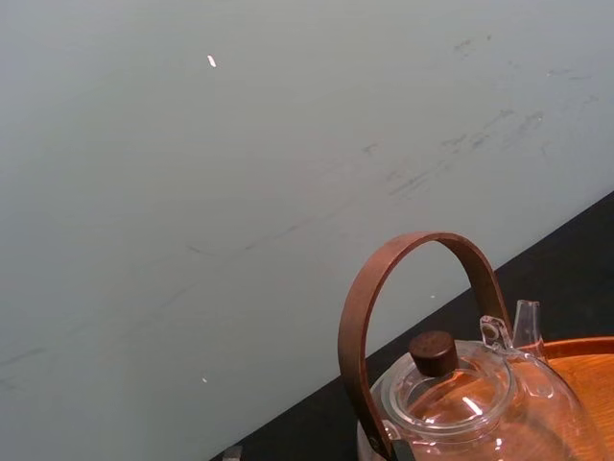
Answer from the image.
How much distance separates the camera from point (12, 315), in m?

0.347

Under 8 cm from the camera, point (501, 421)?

no

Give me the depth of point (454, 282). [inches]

18.3

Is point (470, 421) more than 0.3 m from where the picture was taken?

no

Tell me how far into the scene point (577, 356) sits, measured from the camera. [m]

0.295

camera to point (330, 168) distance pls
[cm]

40.1

